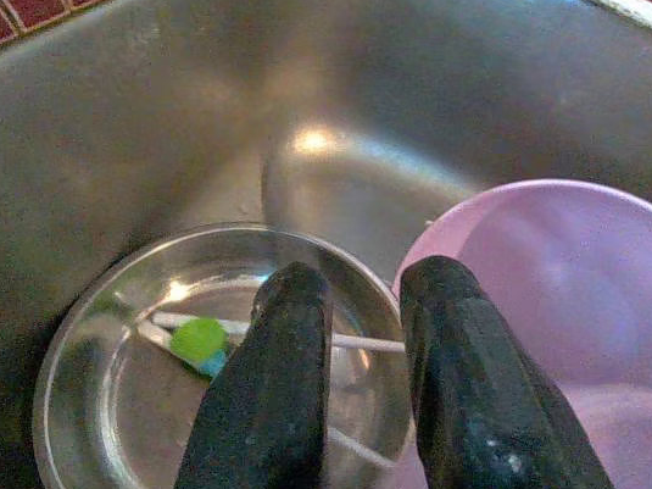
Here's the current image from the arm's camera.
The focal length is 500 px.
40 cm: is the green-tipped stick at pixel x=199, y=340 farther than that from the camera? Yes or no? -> No.
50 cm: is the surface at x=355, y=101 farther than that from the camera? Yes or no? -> No.
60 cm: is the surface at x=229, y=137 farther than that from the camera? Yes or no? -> No.
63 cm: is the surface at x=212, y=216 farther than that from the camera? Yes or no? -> No.
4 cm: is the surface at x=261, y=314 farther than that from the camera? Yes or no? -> Yes.
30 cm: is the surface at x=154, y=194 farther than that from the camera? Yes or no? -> No.
